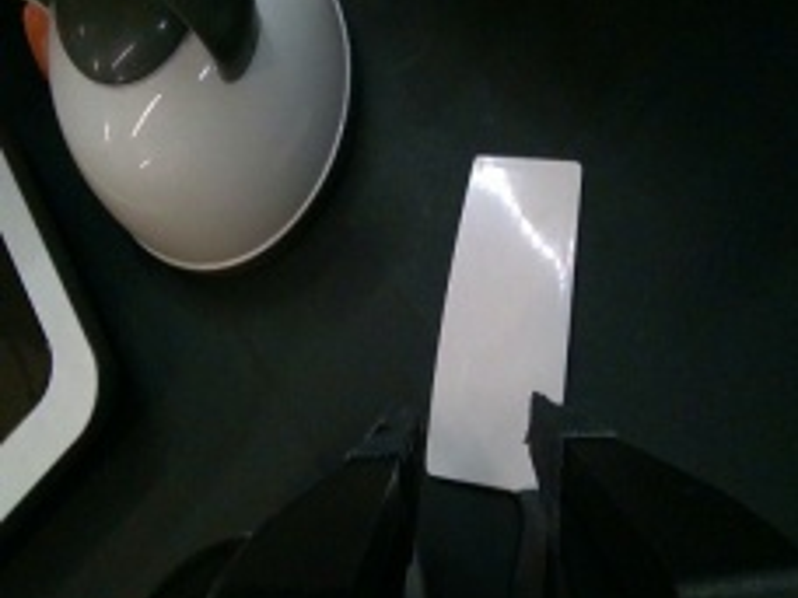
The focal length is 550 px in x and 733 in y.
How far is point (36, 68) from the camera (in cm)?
26.5
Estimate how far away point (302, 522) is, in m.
0.089
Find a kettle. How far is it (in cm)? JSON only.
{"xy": [201, 71], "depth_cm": 18.3}
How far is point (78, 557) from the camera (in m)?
0.233
